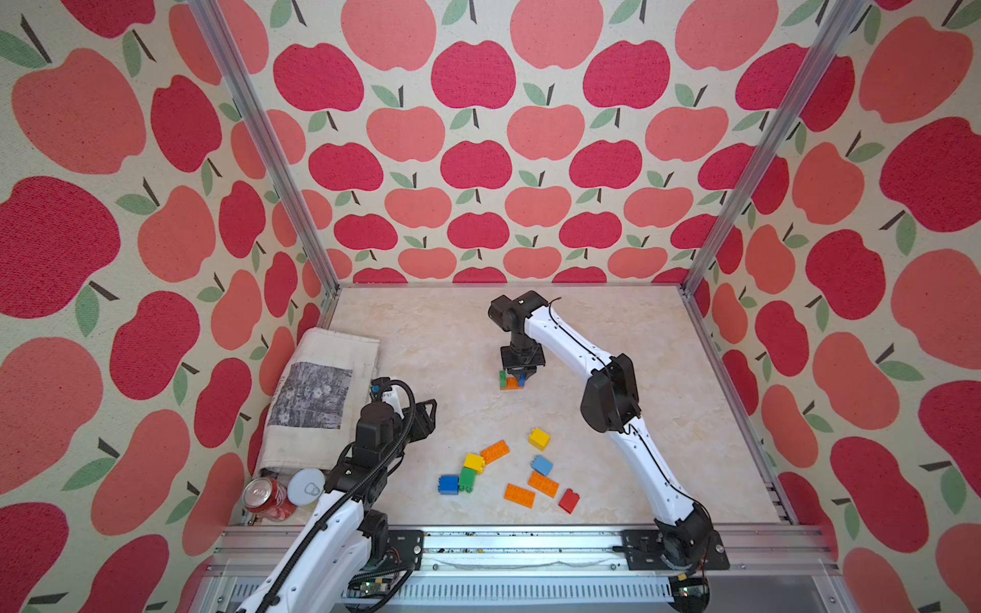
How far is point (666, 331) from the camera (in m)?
1.123
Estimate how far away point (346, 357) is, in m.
0.986
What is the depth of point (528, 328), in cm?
74.6
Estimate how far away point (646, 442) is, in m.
0.666
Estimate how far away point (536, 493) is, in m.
0.826
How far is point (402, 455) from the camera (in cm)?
73.6
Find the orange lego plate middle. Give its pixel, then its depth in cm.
(538, 481), 83.4 cm
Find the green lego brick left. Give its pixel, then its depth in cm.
(467, 476), 83.2 cm
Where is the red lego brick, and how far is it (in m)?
(569, 500), 0.806 m
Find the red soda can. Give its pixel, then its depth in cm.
(275, 497), 73.0 cm
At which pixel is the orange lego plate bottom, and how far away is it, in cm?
(520, 497), 81.2 cm
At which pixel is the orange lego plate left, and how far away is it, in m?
(497, 451), 0.880 m
